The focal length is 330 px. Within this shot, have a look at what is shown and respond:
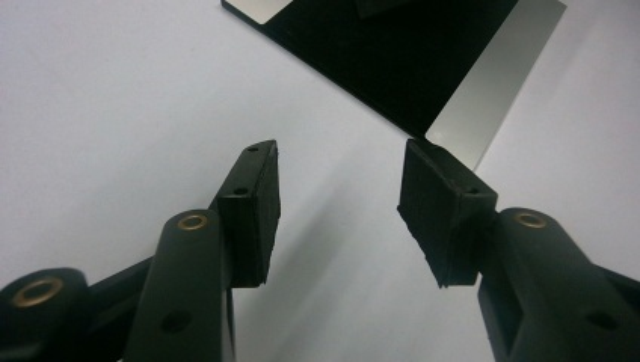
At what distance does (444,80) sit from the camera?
0.181 meters

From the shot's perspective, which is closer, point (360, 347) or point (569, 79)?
point (360, 347)

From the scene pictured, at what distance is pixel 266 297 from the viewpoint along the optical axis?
4.98 inches

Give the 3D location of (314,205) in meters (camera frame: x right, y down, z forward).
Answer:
(-0.002, 0.011, 0.144)

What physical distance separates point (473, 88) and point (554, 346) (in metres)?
0.164

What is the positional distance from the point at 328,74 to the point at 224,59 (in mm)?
54

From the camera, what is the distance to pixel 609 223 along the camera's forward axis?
165 millimetres

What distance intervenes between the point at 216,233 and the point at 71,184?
0.098 metres

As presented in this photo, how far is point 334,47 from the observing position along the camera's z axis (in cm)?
17.7

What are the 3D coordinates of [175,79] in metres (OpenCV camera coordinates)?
(-0.070, -0.049, 0.157)

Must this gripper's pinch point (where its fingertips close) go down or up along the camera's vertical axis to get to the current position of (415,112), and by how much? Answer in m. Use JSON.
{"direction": "up", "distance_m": 0.043}

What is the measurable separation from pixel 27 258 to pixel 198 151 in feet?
0.236

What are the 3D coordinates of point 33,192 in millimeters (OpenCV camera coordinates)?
(-112, 4, 128)

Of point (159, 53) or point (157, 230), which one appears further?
point (159, 53)

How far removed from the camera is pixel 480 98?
0.183 meters

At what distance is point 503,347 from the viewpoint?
6.6 centimetres

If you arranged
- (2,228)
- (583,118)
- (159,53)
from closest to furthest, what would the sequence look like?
(2,228) → (159,53) → (583,118)

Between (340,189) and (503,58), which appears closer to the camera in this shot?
(340,189)

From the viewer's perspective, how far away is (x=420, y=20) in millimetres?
195

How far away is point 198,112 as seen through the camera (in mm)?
152

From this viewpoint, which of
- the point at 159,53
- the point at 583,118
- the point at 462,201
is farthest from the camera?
the point at 583,118

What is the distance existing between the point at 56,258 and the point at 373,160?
13.4cm

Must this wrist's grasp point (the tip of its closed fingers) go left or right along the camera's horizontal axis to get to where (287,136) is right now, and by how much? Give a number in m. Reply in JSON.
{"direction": "left", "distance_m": 0.025}

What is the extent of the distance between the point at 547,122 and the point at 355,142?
0.116 meters

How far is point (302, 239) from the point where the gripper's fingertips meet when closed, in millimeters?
34

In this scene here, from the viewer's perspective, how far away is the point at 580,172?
0.573 ft

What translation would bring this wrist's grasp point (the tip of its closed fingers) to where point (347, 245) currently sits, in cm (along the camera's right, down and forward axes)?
(0.2, 2.0, 2.6)
